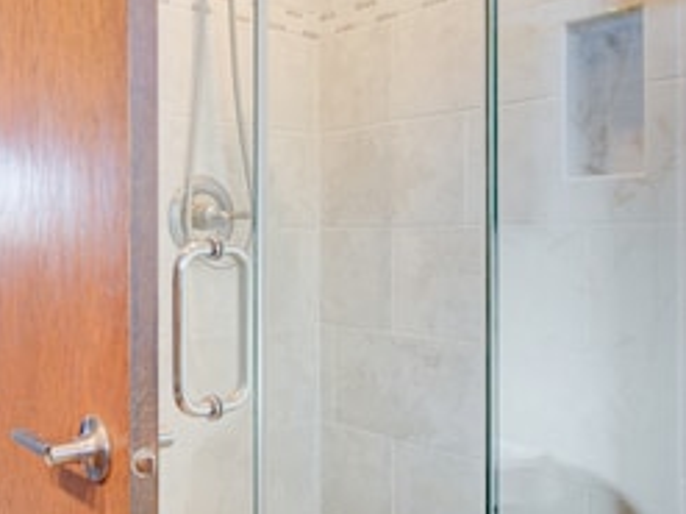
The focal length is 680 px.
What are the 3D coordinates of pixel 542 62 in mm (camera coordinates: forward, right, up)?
(1531, 358, 390)

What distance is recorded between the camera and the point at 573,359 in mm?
1532

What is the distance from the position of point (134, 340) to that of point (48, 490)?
317 millimetres

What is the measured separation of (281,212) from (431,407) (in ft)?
1.83

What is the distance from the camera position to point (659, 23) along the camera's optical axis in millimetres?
1439

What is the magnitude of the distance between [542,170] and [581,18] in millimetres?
296

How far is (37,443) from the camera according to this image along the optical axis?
2.78 feet

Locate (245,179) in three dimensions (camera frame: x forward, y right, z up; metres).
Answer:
(1.44, -0.22, 0.16)

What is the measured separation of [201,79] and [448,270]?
702 millimetres

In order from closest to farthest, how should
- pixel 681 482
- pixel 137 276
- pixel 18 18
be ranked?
1. pixel 137 276
2. pixel 18 18
3. pixel 681 482

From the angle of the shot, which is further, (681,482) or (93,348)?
(681,482)

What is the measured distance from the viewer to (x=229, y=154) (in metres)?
1.47

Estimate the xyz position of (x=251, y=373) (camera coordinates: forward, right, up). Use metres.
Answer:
(1.33, -0.19, -0.22)

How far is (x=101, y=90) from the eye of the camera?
0.79m

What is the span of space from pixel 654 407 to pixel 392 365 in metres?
0.50

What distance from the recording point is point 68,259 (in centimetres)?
85

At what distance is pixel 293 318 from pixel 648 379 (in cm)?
68

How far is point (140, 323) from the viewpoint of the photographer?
78 cm

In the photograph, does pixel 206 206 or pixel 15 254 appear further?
pixel 206 206

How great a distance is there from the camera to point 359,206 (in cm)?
176

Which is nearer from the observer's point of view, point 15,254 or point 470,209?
point 15,254

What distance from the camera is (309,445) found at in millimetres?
1736

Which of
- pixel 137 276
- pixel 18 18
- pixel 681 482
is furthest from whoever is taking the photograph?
pixel 681 482
